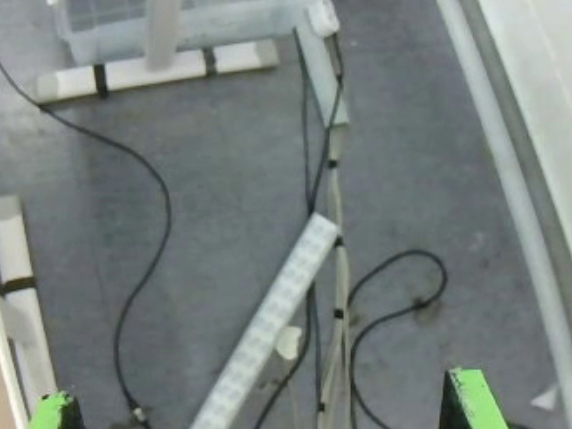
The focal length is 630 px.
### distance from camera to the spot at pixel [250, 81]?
131.9 centimeters.

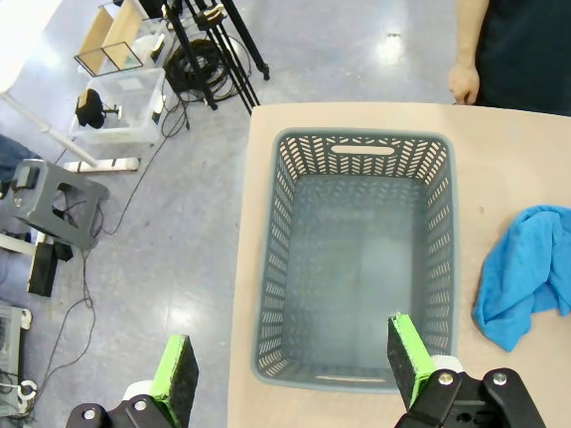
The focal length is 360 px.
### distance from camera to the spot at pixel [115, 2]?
165.6 centimeters.

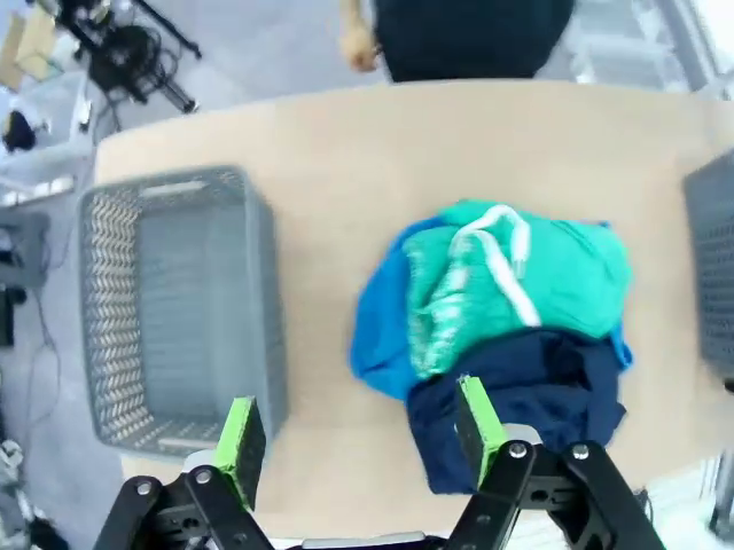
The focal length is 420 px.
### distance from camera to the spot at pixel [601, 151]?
48.7 centimeters.

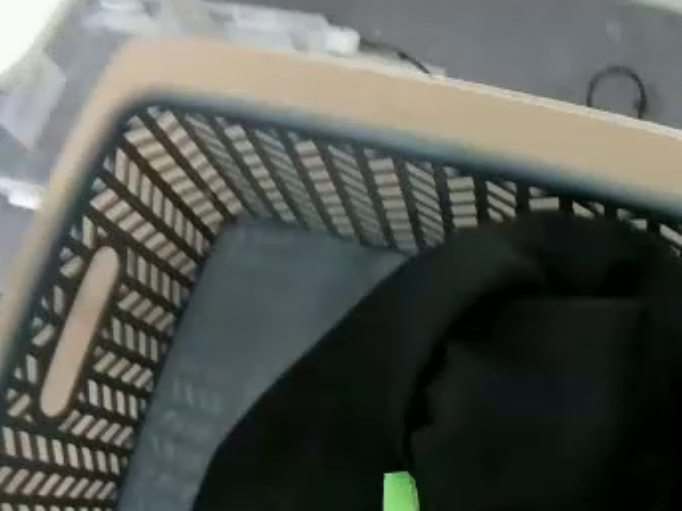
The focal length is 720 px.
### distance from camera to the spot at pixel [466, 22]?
151.6 centimeters.

